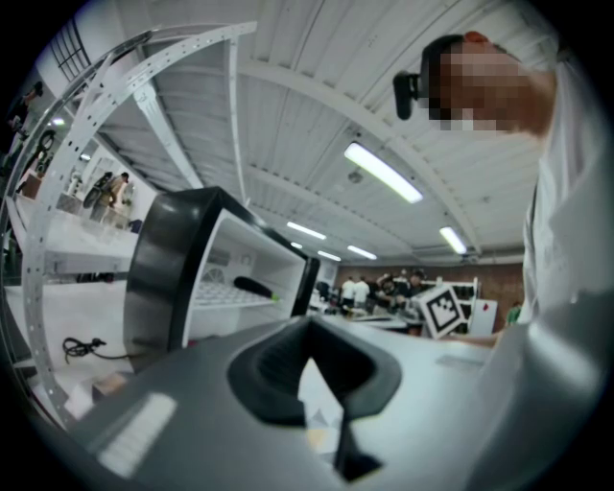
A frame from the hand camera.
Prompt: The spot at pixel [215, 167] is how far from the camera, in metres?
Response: Roughly 1.109 metres.

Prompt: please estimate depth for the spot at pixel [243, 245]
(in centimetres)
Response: Roughly 48.9 centimetres.

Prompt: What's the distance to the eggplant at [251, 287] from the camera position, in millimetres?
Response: Roughly 445 millimetres.

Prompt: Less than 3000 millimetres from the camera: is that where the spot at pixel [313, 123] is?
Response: Yes.

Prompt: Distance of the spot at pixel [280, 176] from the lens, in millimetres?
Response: Roughly 2749 millimetres.

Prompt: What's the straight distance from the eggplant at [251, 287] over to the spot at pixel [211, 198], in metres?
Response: Roughly 0.352 metres.

